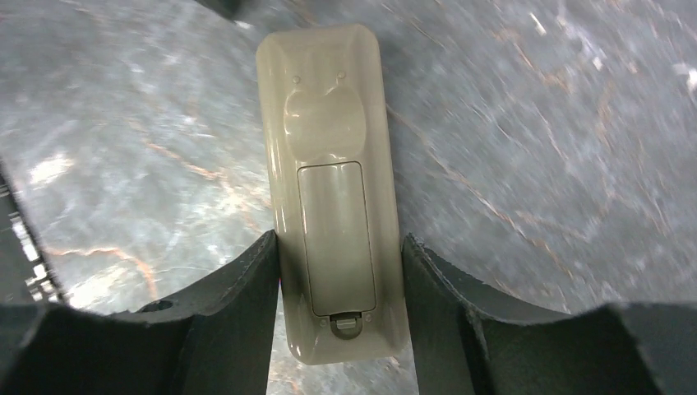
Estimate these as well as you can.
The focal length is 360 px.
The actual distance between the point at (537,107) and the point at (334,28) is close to 105 mm.
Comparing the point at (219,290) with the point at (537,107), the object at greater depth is the point at (537,107).
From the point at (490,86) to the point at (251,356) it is 158 mm.
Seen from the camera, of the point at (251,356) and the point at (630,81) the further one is the point at (630,81).
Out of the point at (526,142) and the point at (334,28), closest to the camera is the point at (334,28).
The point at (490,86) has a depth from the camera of 174 mm.
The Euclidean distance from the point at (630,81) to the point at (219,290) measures 200 mm.
